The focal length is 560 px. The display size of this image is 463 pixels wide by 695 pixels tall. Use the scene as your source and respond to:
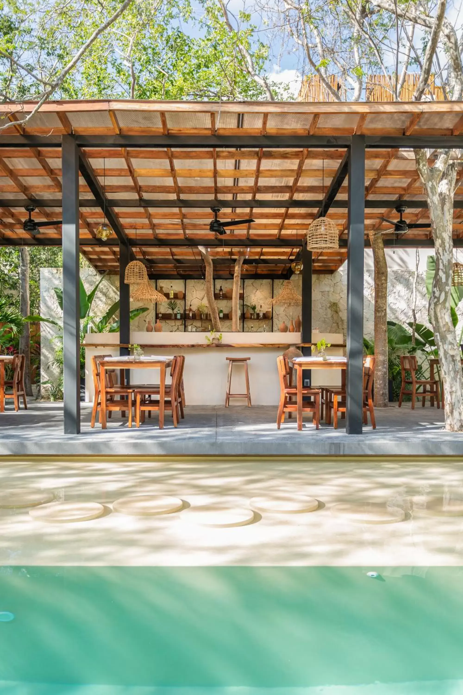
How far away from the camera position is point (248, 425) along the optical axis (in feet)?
23.9

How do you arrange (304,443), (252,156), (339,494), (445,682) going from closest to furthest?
1. (445,682)
2. (339,494)
3. (304,443)
4. (252,156)

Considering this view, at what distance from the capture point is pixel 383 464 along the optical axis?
5.84 m

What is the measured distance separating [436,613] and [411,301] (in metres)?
11.8

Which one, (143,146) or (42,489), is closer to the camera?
(42,489)

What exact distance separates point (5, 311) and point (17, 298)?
4.42ft

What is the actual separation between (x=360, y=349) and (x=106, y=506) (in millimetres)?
3583

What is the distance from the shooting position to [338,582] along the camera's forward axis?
275cm

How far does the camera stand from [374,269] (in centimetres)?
1116

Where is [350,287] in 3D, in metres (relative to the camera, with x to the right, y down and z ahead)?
(1.38, -0.69, 6.45)

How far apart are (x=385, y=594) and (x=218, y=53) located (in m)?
15.5

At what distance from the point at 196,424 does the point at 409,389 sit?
695cm

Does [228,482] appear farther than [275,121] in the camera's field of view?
No

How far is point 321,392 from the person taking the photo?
8.47 meters

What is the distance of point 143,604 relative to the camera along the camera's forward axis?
8.34 ft

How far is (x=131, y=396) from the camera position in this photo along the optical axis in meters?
6.98

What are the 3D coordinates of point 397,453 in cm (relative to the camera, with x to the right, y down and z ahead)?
(176, 112, 595)

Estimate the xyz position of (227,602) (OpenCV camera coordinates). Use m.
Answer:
(-0.02, 1.17, 2.56)

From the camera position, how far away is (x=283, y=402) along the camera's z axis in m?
7.06

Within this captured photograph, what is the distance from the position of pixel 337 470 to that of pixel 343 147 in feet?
12.3

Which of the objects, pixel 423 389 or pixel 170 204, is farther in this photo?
pixel 423 389

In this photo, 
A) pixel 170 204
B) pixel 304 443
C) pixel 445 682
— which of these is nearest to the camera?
pixel 445 682

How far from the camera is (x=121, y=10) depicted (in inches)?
200
